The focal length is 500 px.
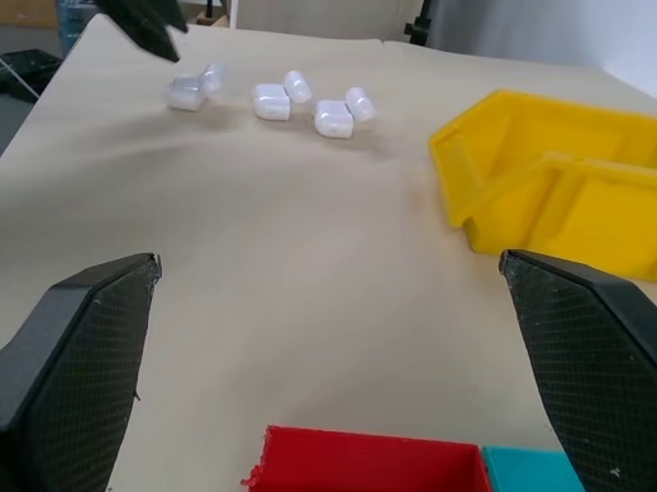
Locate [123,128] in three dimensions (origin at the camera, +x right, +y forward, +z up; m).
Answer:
(-0.167, 0.396, 0.096)

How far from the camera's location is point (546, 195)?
28.8 cm

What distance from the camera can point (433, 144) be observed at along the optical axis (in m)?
0.387

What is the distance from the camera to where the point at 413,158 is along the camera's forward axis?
1.416 ft

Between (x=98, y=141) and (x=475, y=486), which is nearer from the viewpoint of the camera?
(x=475, y=486)

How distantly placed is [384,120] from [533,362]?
419mm

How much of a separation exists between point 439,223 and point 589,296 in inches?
11.07

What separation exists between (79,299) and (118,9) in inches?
14.21

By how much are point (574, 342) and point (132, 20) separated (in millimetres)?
389

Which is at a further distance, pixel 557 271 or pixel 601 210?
pixel 601 210

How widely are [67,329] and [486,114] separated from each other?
351 millimetres

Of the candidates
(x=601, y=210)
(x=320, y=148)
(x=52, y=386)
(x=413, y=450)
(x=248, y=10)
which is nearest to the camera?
(x=52, y=386)

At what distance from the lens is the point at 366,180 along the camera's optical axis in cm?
38.9

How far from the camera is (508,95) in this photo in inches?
14.09

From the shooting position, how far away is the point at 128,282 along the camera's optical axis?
85 mm

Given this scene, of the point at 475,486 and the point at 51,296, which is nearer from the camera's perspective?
the point at 51,296

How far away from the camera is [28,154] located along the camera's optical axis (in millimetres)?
342

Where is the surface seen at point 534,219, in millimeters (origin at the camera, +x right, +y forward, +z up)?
(123, 301, 16)

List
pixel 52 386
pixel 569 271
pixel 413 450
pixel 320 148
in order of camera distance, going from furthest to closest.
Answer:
pixel 320 148
pixel 413 450
pixel 569 271
pixel 52 386

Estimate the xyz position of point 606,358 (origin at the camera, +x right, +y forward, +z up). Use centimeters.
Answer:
(3.9, 7.2, -1.6)

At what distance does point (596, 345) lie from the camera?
0.242ft

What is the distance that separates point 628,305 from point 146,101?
17.77 inches

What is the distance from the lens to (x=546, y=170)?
277 millimetres
